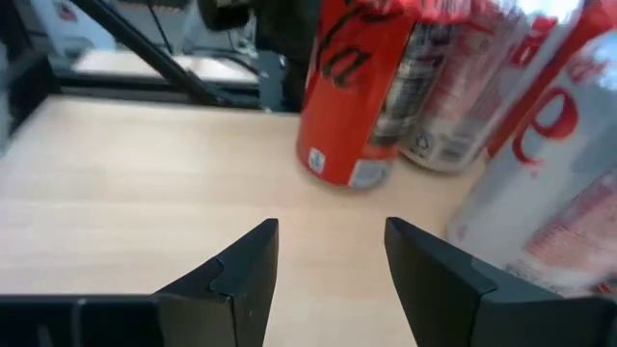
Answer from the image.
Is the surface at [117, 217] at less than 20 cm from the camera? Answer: Yes
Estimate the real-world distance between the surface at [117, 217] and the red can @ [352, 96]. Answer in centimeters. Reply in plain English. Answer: The distance of the surface at [117, 217] from the red can @ [352, 96] is about 13.3 cm.
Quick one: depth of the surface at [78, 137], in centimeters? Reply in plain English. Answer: In camera coordinates, the surface at [78, 137] has a depth of 19.2 cm.
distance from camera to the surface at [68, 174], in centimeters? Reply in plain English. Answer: Measured from the camera, the surface at [68, 174] is 17.1 cm away.
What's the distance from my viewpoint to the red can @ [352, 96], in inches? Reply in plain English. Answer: The range from the camera to the red can @ [352, 96] is 5.8 in.
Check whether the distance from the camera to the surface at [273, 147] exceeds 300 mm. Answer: No
